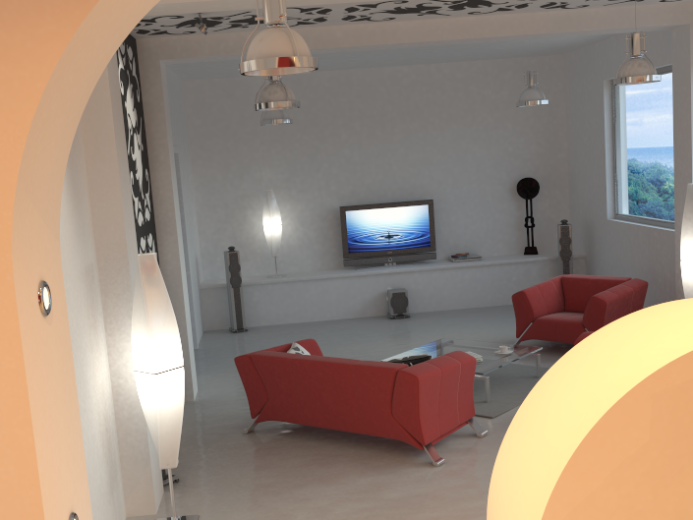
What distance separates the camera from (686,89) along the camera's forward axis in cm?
873

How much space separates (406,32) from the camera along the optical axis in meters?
8.34

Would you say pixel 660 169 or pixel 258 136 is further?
pixel 258 136

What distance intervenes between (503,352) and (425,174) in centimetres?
496

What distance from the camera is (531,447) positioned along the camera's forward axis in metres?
2.65

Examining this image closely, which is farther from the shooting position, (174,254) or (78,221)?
(174,254)

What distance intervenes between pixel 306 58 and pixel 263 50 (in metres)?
0.20

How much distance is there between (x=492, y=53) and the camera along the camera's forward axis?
11.9 m

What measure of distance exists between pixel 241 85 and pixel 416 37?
4671 mm

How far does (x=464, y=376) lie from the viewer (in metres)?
6.81

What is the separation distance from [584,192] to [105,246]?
842cm

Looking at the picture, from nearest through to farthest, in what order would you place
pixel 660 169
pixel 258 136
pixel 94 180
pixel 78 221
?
pixel 78 221 → pixel 94 180 → pixel 660 169 → pixel 258 136

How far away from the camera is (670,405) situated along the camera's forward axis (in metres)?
2.40

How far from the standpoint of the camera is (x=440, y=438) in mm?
6604

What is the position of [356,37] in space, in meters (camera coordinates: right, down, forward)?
(0.09, -2.10, 8.31)

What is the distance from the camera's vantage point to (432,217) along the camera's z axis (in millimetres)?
12667

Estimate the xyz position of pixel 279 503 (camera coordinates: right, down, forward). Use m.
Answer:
(-0.45, 1.65, 5.84)

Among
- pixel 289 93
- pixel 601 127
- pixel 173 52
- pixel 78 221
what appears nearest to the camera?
pixel 78 221

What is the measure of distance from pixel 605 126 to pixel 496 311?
9.33 ft

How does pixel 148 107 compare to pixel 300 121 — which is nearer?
pixel 148 107

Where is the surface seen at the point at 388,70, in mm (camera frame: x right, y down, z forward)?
(606, -2722, 12626)

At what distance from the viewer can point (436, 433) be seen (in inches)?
256

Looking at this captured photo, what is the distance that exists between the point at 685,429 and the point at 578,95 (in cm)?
1056
